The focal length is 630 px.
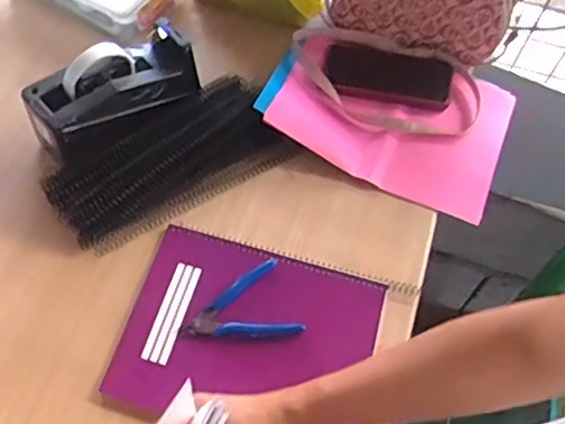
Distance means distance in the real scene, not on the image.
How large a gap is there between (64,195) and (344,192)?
32.6 centimetres

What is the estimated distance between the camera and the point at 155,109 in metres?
0.777

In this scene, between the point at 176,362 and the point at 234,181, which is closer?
the point at 176,362

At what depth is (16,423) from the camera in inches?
23.08

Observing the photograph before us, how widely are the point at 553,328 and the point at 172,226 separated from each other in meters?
0.409

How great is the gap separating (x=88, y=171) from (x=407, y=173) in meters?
0.397

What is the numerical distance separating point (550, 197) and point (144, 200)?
806 mm

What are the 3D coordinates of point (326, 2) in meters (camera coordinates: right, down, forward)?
(0.061, -0.294, 0.890)

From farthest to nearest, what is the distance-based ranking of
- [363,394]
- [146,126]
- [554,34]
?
[554,34] > [146,126] > [363,394]

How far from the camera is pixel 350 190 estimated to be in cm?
76.0

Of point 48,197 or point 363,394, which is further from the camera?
point 48,197

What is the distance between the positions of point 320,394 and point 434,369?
9.3 centimetres

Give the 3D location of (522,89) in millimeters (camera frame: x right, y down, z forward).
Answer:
(371, -190, 1006)

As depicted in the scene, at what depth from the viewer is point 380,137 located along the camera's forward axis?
814 mm

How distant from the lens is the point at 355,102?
821 mm

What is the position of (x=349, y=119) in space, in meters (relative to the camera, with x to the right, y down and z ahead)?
(0.085, -0.119, 0.820)

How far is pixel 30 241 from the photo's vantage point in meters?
0.677

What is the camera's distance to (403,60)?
90.7 centimetres

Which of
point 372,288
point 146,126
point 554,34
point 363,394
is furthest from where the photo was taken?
point 554,34

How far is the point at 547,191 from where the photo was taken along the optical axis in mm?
1187

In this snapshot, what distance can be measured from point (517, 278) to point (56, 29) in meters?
1.100

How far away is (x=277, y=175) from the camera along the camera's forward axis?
2.457ft

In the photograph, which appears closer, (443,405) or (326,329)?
(443,405)
